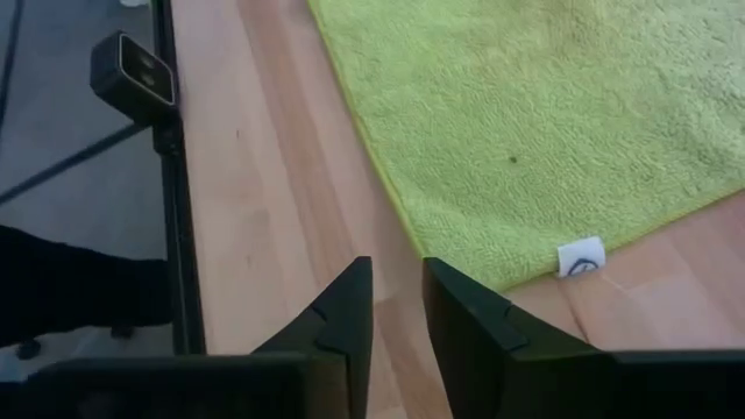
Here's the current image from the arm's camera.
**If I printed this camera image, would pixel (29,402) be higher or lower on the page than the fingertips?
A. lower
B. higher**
A

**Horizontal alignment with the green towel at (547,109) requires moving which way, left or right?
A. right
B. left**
A

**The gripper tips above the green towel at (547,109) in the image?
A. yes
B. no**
B

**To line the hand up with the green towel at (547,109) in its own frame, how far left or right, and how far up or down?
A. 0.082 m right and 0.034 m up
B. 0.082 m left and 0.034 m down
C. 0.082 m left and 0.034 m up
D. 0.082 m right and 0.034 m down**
A

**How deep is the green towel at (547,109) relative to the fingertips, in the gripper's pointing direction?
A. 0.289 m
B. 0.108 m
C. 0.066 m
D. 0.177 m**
B

